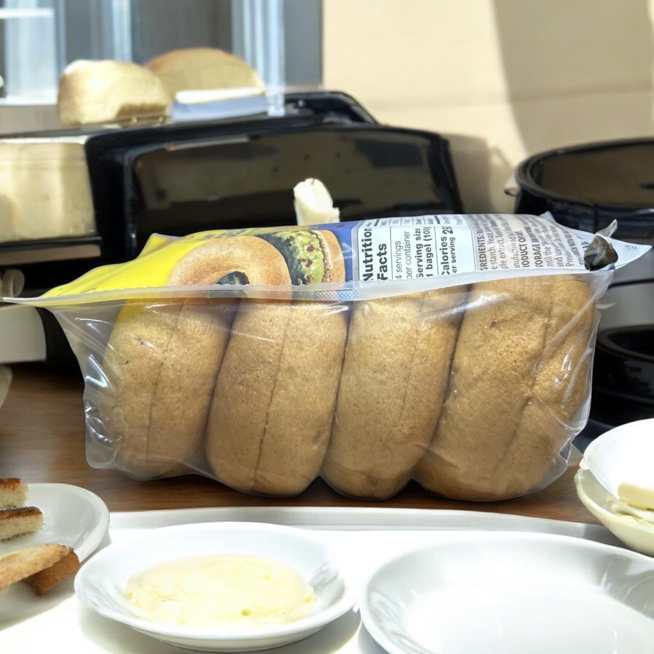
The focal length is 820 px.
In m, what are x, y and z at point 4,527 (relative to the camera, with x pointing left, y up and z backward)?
(0.17, -0.11, -0.44)

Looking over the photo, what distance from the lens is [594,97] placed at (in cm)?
109

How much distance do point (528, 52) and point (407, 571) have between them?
863mm

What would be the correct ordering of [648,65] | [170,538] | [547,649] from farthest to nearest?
[648,65]
[170,538]
[547,649]

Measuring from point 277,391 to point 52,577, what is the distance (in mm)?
161

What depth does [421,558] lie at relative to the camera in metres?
0.42

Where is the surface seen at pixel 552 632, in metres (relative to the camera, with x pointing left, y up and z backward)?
(-0.10, -0.14, -0.38)

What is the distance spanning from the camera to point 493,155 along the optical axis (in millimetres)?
1099

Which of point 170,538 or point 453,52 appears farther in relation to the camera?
point 453,52

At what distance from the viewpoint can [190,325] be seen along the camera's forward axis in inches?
20.2

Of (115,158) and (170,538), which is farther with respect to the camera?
(115,158)

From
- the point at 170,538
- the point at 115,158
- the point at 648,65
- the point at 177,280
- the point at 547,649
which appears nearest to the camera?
the point at 547,649

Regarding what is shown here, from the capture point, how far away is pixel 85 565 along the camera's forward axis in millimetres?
405

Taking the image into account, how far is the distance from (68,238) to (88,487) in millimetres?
254

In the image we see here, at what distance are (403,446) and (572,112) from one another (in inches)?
29.6

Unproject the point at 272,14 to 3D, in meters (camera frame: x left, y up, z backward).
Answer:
(0.08, 0.45, -1.19)

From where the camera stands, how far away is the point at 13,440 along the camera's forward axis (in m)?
0.64

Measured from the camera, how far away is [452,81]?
1110mm

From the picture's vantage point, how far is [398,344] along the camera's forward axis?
1.62ft

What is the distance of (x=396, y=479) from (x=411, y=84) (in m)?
0.73

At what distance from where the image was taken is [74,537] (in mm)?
461

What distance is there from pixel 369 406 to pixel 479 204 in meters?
0.64

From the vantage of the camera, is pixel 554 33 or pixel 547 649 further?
pixel 554 33
